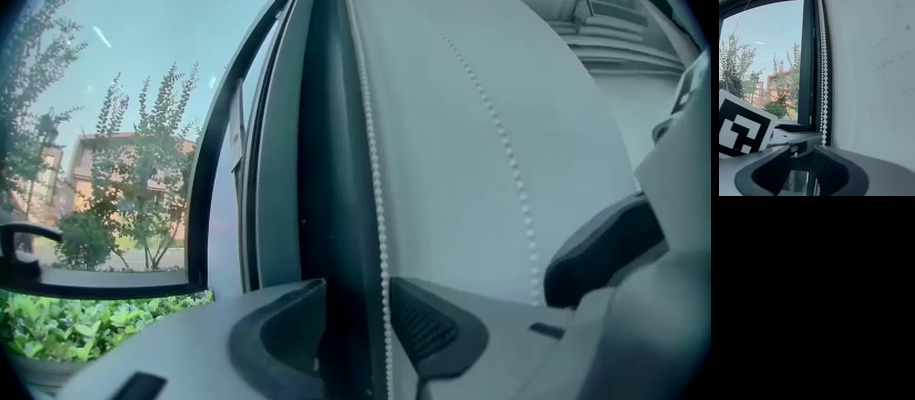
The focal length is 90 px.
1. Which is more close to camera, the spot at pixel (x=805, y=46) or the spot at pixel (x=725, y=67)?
the spot at pixel (x=805, y=46)
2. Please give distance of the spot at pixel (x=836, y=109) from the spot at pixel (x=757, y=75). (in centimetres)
approx. 46.4 centimetres
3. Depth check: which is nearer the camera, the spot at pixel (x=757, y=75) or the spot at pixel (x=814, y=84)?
the spot at pixel (x=814, y=84)
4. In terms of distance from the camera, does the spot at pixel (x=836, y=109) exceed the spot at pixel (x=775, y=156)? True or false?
true
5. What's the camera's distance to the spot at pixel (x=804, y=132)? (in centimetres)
approx. 15.7 centimetres
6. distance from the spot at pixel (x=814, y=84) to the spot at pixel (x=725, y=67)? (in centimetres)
approx. 61.3 centimetres
